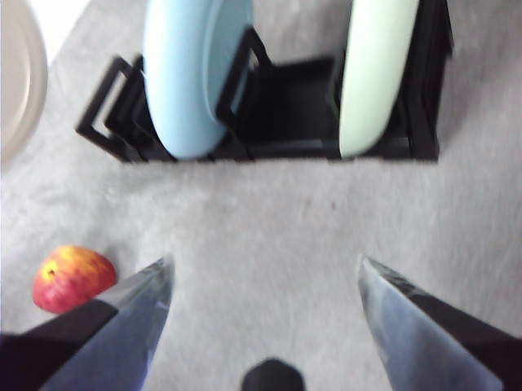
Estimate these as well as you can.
jaw alignment to the light blue plate @ (192,36) (cm) = left: 5.2 / up: 8.2
the apple @ (75,273) height off gripper centerline, wrist view (cm) = down: 13.3
remaining gripper advance to the apple @ (75,273) (cm) = 19.8
approach-axis distance from the fingertips to the light blue plate @ (192,36) (cm) = 16.5
